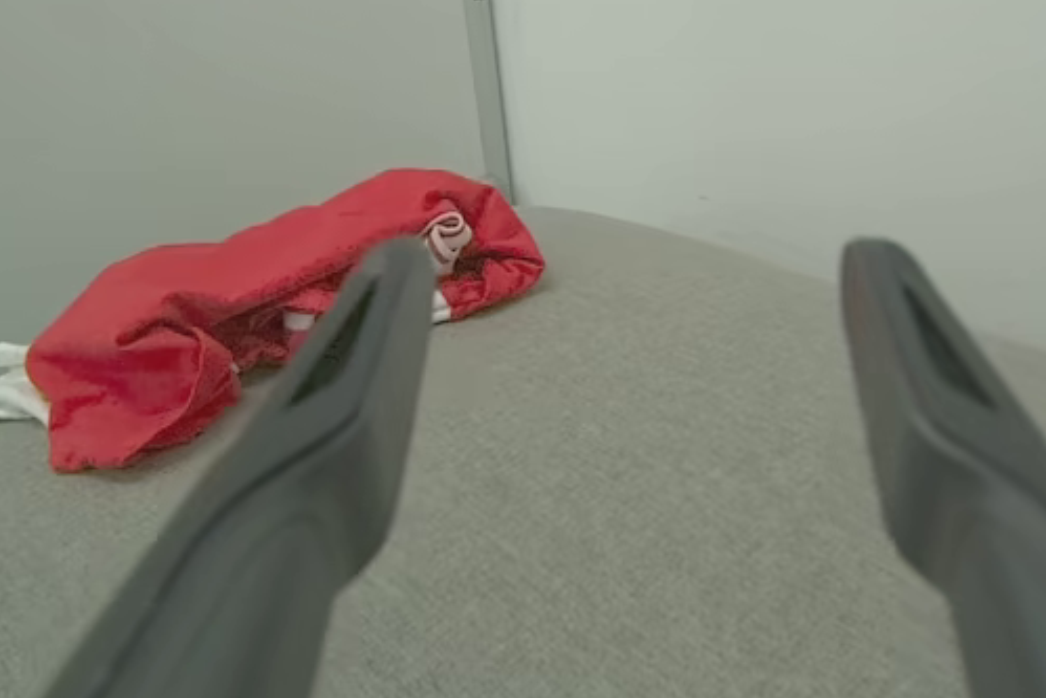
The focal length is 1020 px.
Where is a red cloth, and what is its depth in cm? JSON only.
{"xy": [175, 323], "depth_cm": 42.9}
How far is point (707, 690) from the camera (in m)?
0.284
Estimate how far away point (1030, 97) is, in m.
0.629
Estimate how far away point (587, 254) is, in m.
0.599
